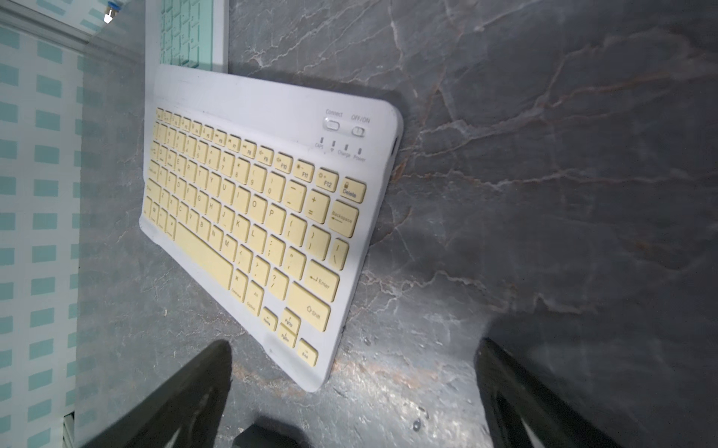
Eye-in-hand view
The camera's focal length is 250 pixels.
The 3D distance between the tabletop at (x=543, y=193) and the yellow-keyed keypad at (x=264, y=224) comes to 14.9 cm.
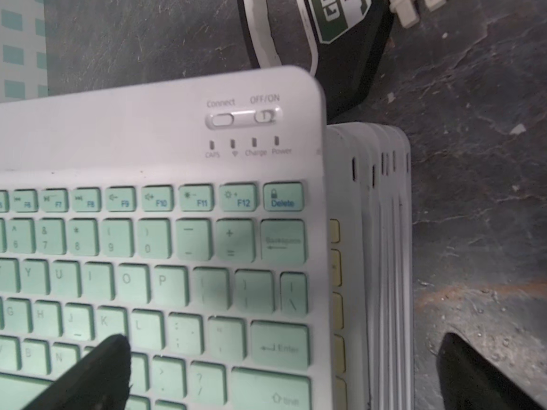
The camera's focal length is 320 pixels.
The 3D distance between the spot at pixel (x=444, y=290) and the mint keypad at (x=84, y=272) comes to 15.4 cm.
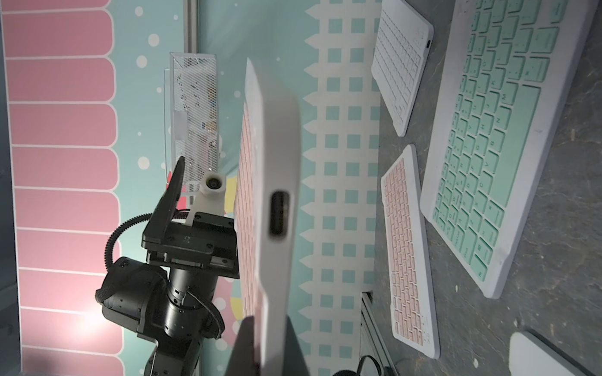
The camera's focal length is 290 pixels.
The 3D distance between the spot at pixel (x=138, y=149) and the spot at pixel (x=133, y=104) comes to 10.3 cm.
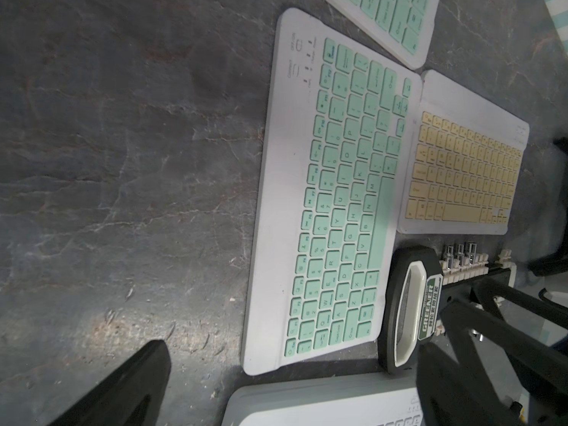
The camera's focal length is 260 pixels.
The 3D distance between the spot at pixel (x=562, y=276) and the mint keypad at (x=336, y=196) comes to 47.6 cm.
